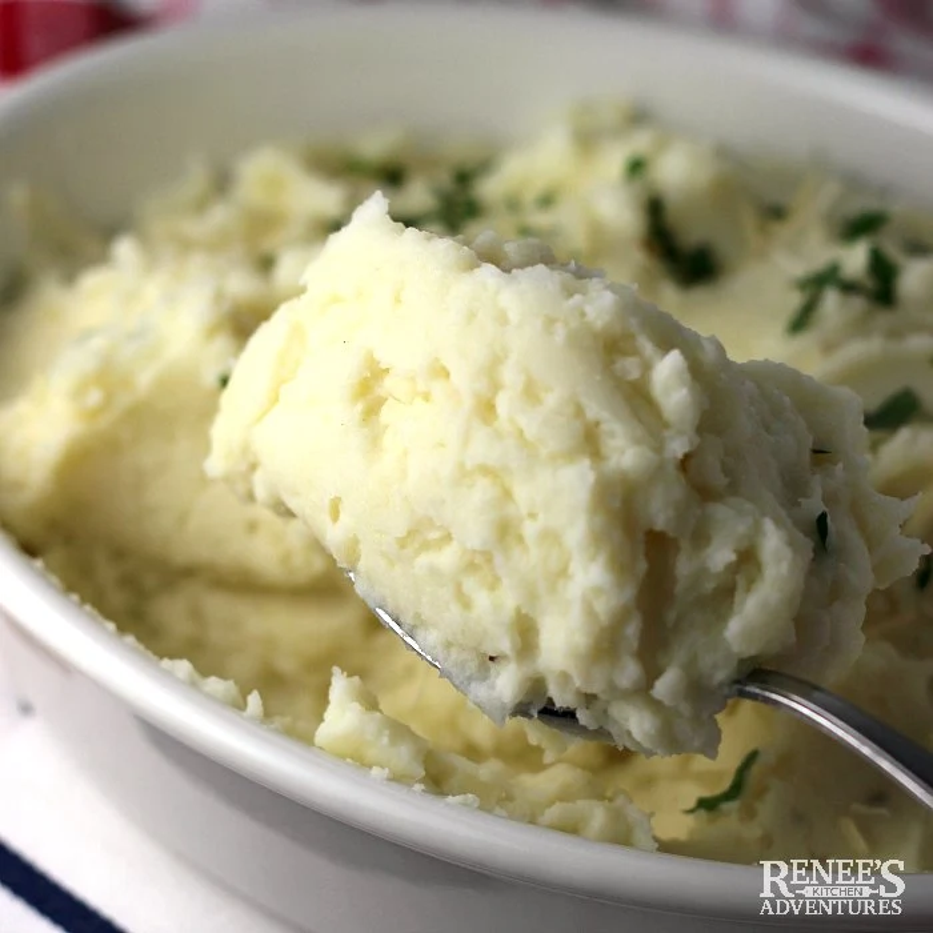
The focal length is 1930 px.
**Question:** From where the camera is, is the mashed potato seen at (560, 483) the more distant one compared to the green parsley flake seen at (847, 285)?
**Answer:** No.

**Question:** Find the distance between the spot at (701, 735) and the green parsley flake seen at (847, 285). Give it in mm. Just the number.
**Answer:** 108

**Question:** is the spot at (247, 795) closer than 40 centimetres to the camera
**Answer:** Yes.

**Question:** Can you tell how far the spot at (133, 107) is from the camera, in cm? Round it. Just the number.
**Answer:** 33

